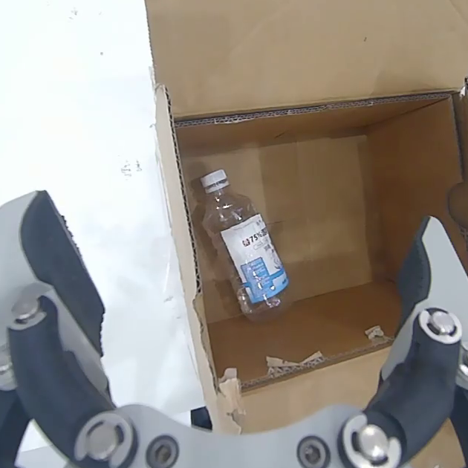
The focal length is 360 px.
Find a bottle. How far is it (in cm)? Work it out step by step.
Position in the image: (233, 225)
Endpoints: (210, 173), (275, 315)
Span in the image = √((275 - 210)² + (315 - 173)²) = 156 px
Real span ≈ 18.1 cm
Depth = focal length · real span / span in the image = 360 · 18.1 / 156 = 41.8 cm
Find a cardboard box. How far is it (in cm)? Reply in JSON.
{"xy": [312, 70], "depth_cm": 28.9}
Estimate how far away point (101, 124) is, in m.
0.420
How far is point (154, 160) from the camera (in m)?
0.438
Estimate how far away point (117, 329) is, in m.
0.428
